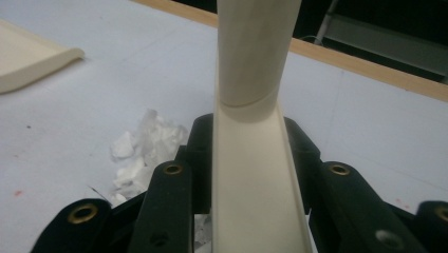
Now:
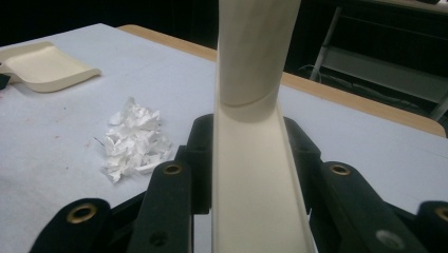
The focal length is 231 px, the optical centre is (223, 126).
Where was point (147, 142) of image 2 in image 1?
hidden
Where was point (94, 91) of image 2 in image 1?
[78, 87]
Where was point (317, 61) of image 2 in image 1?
[320, 31]
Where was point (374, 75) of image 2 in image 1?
[380, 46]
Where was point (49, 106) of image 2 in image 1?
[1, 121]
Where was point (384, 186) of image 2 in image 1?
out of view
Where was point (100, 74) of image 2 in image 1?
[84, 57]
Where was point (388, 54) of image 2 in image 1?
[398, 22]
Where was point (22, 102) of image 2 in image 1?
out of view
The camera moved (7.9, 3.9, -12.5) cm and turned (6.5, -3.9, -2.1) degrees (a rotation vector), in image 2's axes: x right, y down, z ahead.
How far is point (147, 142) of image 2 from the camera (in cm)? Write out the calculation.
Match in image 1: hidden, so can't triangulate
Depth by eye ≈ 28.8 cm
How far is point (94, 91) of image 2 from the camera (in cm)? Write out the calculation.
Match in image 1: (78, 87)
Lens distortion: small
Without the rotation = (78, 87) rotated by (-6.5, 3.9, 2.1) degrees = (102, 110)
Parallax in y = 110 − 91 = 19 px
Pixels from centre = 110 − 126 = -16 px
Depth = (focal length × move down − pixels from centre × move ahead) ÷ parallax = (231 × 3.9 − (-16) × (-12.5)) ÷ 19 = (900.9 − 200) ÷ 19 = 700.9 ÷ 19 = 36.9 cm
